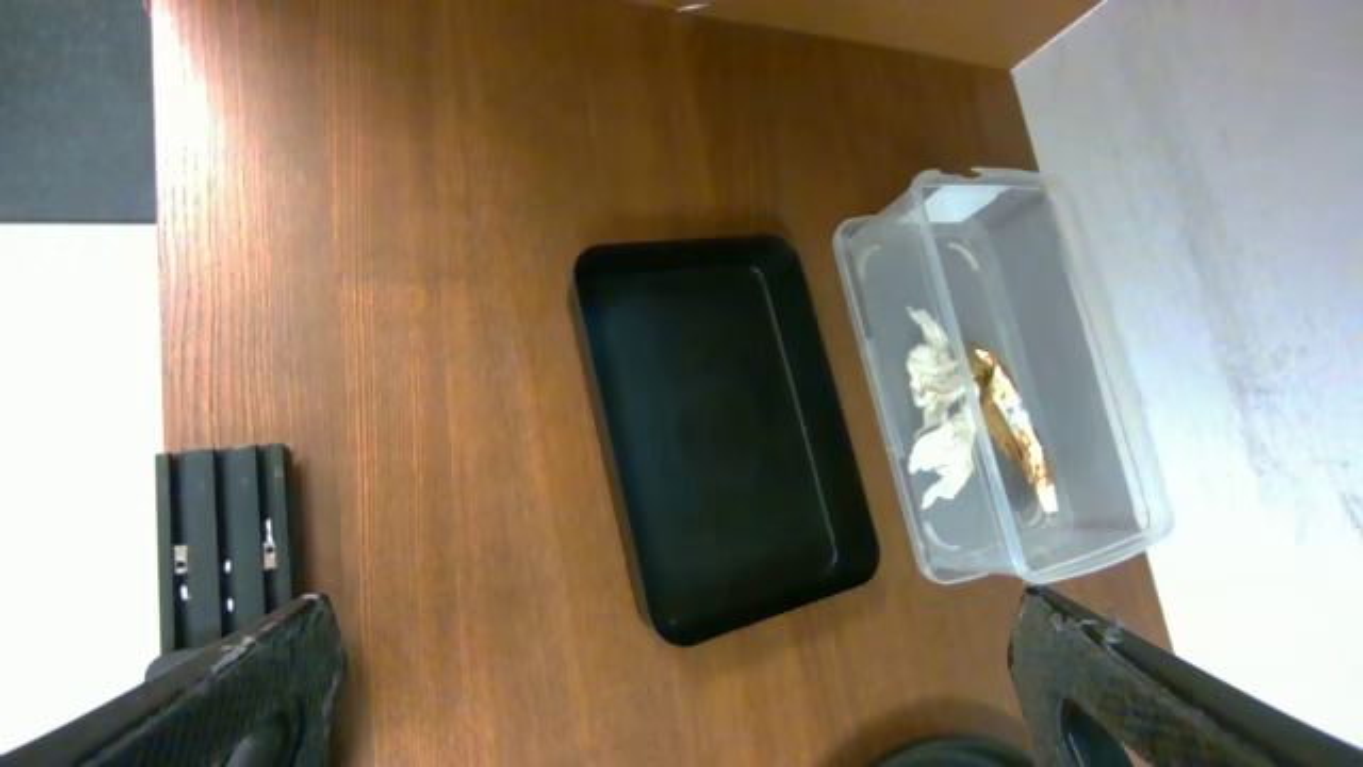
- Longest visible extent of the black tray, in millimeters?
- approximately 280 millimeters
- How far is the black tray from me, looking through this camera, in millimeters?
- approximately 511 millimeters
